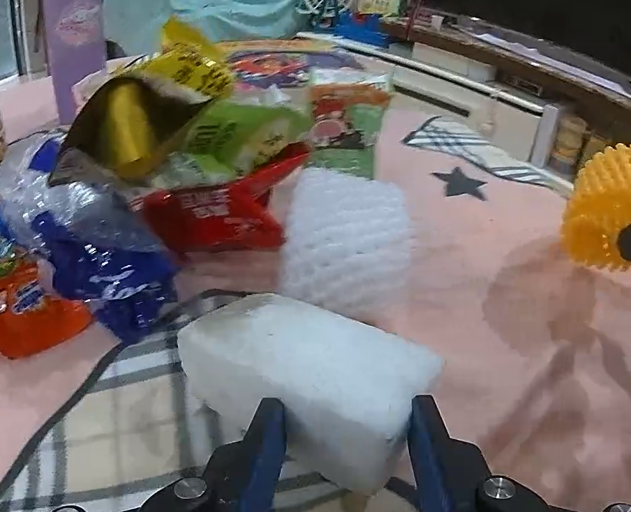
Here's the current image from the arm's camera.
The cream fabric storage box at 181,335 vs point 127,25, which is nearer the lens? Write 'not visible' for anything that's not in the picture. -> not visible
Which object has the greater depth, point 509,411 or point 516,264? -> Point 516,264
How do the white foam block at 308,372 and point 627,139 compare, which is closer to the camera? Write 'not visible' for anything that's not in the picture. -> The white foam block at 308,372
